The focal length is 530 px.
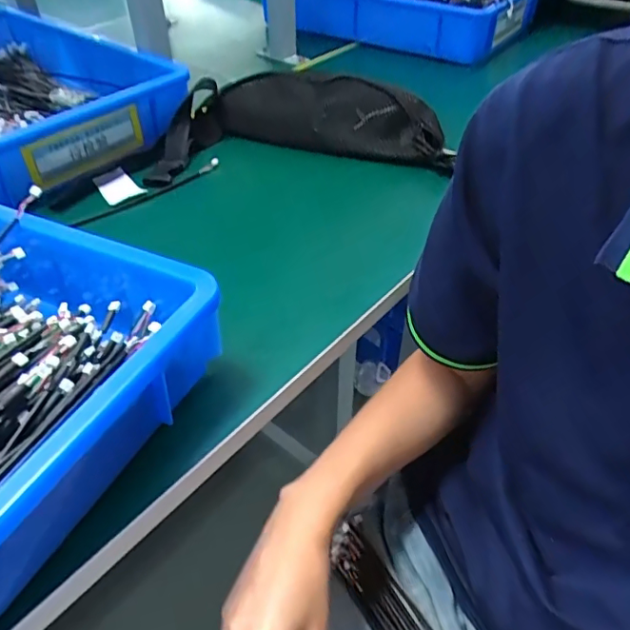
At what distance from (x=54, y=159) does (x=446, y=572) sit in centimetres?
54.7

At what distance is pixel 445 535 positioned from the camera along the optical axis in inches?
17.90

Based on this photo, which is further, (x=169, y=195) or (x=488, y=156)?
(x=169, y=195)

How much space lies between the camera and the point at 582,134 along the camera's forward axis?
256mm

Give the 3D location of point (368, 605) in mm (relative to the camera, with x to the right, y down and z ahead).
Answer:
(45, 241, 442)

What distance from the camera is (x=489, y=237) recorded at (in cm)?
29.9

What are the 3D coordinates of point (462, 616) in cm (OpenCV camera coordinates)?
(12.0, 24.4, 43.2)

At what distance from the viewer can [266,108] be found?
2.060ft

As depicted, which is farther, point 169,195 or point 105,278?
point 169,195

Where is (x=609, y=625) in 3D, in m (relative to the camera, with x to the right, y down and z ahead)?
(0.181, 0.191, 0.328)

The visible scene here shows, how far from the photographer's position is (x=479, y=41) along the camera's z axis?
783 mm

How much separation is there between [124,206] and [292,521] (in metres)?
0.355

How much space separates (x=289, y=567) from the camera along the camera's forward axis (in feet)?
1.099

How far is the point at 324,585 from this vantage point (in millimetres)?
341

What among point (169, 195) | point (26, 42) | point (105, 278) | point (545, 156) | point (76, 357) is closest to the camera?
point (545, 156)

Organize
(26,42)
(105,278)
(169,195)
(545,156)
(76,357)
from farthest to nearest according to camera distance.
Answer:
(26,42) → (169,195) → (105,278) → (76,357) → (545,156)

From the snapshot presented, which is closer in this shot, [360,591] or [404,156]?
[360,591]

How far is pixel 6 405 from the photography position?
27.4 centimetres

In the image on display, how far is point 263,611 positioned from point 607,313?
254 millimetres

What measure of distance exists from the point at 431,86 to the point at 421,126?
0.823 feet

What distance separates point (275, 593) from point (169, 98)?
0.560 meters

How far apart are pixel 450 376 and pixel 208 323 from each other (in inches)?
7.93

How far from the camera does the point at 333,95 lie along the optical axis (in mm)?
595
